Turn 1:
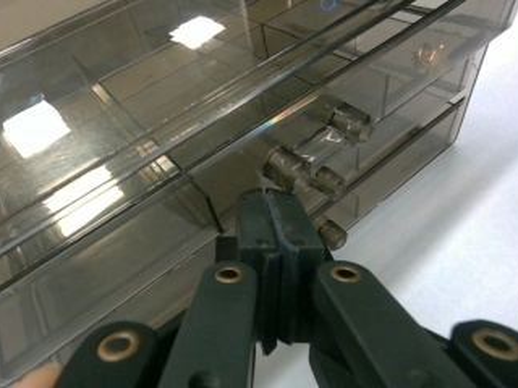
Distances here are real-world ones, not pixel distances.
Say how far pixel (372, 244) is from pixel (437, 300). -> 1.5 inches
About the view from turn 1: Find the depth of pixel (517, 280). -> 6.6 inches
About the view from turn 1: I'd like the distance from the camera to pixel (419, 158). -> 7.8 inches
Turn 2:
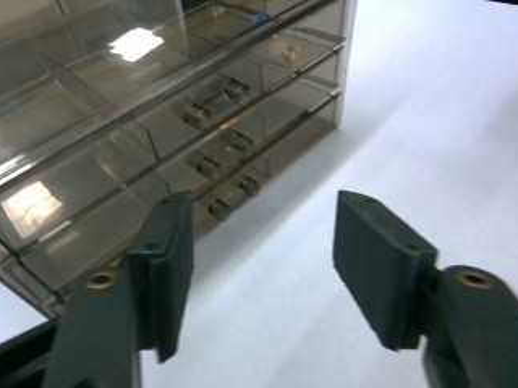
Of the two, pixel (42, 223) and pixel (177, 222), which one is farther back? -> pixel (42, 223)
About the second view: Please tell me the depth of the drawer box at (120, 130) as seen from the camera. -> 5.8 inches
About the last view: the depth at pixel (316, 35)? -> 8.9 inches
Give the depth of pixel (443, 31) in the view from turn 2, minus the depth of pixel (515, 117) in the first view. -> 6.0 inches
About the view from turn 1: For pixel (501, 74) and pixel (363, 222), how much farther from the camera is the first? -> 2.1 inches
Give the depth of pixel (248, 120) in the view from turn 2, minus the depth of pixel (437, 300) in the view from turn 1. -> 1.6 inches
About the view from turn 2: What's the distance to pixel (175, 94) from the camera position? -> 6.2 inches
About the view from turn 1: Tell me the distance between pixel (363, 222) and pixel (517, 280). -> 2.8 inches
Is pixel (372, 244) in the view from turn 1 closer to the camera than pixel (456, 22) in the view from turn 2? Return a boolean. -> true
